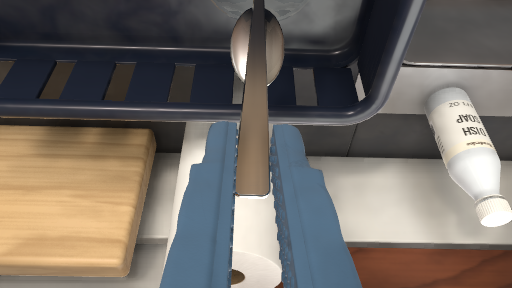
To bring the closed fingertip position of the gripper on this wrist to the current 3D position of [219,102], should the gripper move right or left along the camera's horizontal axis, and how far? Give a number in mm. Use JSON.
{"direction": "left", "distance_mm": 33}

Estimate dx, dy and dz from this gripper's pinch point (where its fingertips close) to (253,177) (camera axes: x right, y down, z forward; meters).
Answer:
(0.000, 0.015, -0.004)

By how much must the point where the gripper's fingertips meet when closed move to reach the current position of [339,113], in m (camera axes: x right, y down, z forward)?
(0.077, -0.027, 0.194)

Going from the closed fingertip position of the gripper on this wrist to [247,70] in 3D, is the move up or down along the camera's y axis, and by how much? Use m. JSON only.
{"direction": "up", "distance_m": 0.035}

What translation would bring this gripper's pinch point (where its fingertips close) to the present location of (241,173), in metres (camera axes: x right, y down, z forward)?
(-0.005, 0.013, -0.003)

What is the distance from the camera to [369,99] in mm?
351

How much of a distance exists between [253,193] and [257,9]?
0.354 ft

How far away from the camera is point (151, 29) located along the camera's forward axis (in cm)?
40.5

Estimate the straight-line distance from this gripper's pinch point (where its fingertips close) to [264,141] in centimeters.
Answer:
0.7

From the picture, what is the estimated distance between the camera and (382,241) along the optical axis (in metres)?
0.51

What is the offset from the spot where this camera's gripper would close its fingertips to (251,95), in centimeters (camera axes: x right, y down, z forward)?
(-0.1, -2.1, 1.8)

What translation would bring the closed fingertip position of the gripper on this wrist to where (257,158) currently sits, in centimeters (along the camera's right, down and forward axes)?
(0.2, 0.7, 0.1)

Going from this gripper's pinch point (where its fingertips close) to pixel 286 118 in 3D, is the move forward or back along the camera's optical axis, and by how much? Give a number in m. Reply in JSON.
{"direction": "forward", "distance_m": 0.194}

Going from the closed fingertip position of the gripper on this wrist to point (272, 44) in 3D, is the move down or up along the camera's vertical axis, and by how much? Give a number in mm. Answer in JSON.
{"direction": "up", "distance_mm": 62}

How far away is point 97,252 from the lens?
1.407 ft

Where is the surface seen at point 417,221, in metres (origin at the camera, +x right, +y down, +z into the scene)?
(0.215, 0.103, 0.529)

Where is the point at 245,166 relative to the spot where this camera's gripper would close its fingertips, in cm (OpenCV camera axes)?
(-0.3, 1.1, -0.1)

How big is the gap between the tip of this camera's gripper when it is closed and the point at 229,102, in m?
0.21
